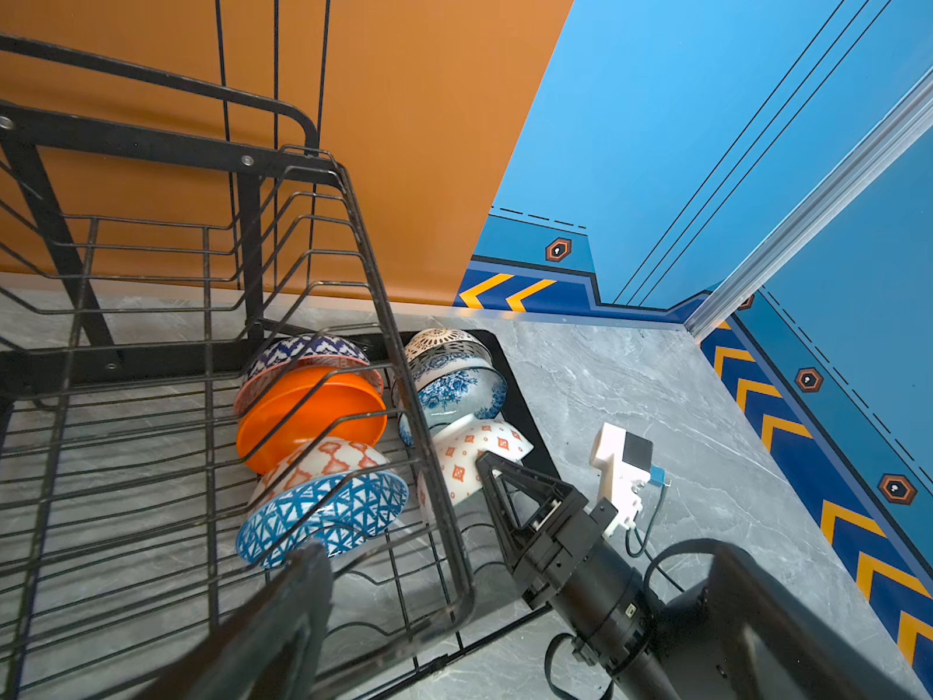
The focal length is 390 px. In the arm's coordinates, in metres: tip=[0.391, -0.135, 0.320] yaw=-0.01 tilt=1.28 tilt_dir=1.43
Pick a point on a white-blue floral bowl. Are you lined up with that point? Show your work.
White-blue floral bowl: at (464, 392)
Where the gripper would land if it went straight down: (437, 633)
Offset right in the picture: about 0.049 m
Offset up in the picture: about 0.258 m
Picture right, in the arm's axes = (cos(yaw), sin(yaw)) = (cos(-0.01), sin(-0.01)) = (1.000, -0.010)
Picture up, in the arm's axes = (-sin(yaw), cos(yaw)) = (0.010, 1.000)
Move = offset right * picture right + offset up * picture up = 0.049 * (1.000, -0.010) + 0.258 * (0.010, 1.000) = (0.052, 0.258) m
New position = tip + move = (0.391, -0.135) + (0.052, 0.258) = (0.443, 0.123) m
Distance to move = sqrt(0.052^2 + 0.258^2) = 0.263 m
Lined up (within 0.02 m)? 0.263 >= 0.02, so no
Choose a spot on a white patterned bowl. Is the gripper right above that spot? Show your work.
White patterned bowl: at (472, 436)
Where the gripper would land if it went straight down: (437, 633)
Offset right in the picture: about 0.042 m
Offset up in the picture: about 0.158 m
Picture right, in the arm's axes = (cos(yaw), sin(yaw)) = (cos(-0.01), sin(-0.01)) = (1.000, -0.010)
Picture up, in the arm's axes = (-sin(yaw), cos(yaw)) = (0.010, 1.000)
Move = offset right * picture right + offset up * picture up = 0.042 * (1.000, -0.010) + 0.158 * (0.010, 1.000) = (0.044, 0.158) m
New position = tip + move = (0.391, -0.135) + (0.044, 0.158) = (0.435, 0.023) m
Distance to move = sqrt(0.044^2 + 0.158^2) = 0.164 m
Lined up (within 0.02 m)? 0.164 >= 0.02, so no
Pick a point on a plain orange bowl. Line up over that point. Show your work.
Plain orange bowl: at (344, 397)
Where the gripper would land if it went straight down: (437, 633)
Offset right in the picture: about -0.066 m
Offset up in the picture: about 0.171 m
Picture right, in the arm's axes = (cos(yaw), sin(yaw)) = (cos(-0.01), sin(-0.01)) = (1.000, -0.010)
Picture up, in the arm's axes = (-sin(yaw), cos(yaw)) = (0.010, 1.000)
Move = offset right * picture right + offset up * picture up = -0.066 * (1.000, -0.010) + 0.171 * (0.010, 1.000) = (-0.064, 0.172) m
New position = tip + move = (0.391, -0.135) + (-0.064, 0.172) = (0.327, 0.037) m
Distance to move = sqrt((-0.064)^2 + 0.172^2) = 0.184 m
Lined up to begin with (within 0.02 m)? 0.184 >= 0.02, so no
